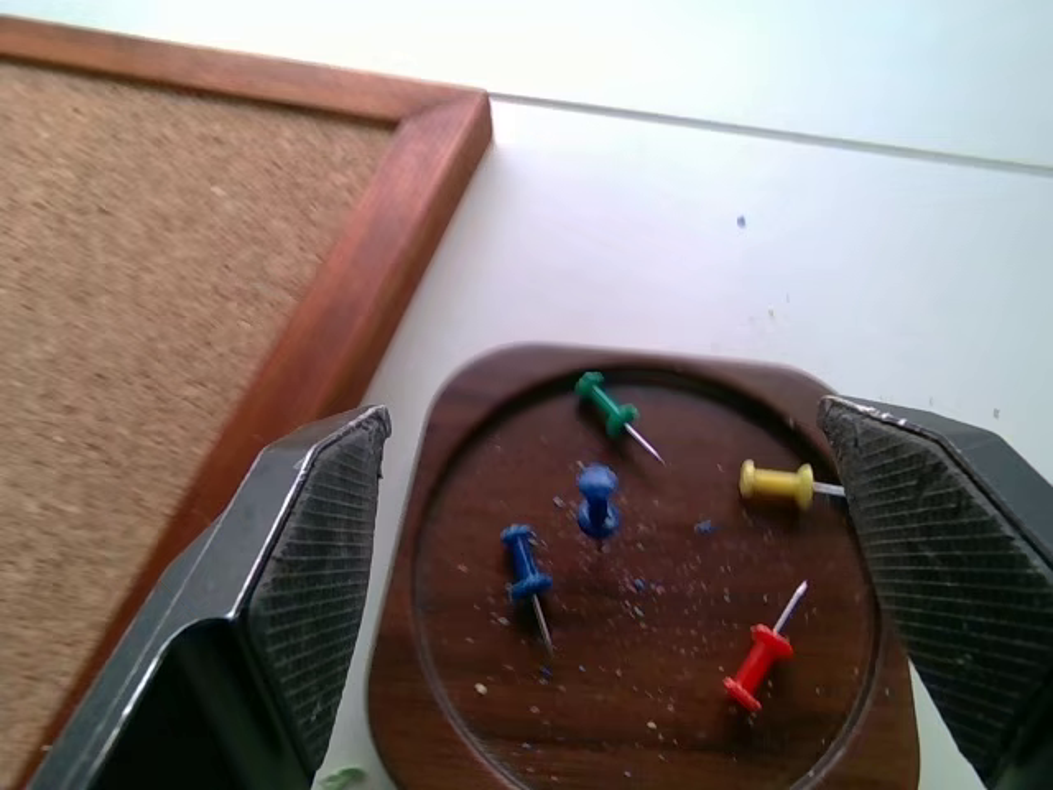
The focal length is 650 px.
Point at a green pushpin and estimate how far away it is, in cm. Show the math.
Position in the image: (619, 418)
Endpoints: (579, 379), (663, 463)
Size in the image = sqrt((663 - 579)^2 + (463 - 379)^2) = 119 px
Real size ≈ 2.5 cm
Distance = focal length * real size / size in the image = 650 * 2.5 / 119 = 13.7 cm
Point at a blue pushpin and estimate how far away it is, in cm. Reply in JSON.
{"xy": [532, 583], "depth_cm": 12.2}
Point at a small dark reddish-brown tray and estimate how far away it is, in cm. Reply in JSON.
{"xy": [433, 667], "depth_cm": 11.6}
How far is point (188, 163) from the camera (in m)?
0.18
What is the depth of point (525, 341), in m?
0.16
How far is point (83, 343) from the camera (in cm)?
14.9
